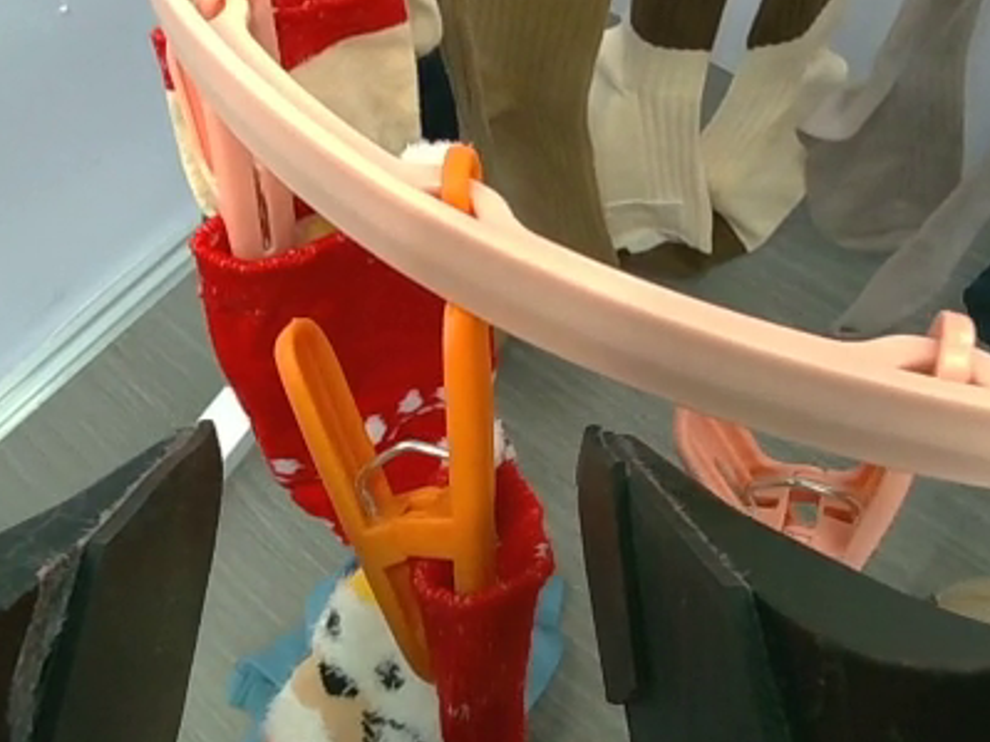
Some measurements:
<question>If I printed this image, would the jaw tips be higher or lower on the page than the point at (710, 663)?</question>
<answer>higher</answer>
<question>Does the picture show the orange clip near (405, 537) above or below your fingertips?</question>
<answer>below</answer>
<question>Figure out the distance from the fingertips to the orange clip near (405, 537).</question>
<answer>0.5 in</answer>
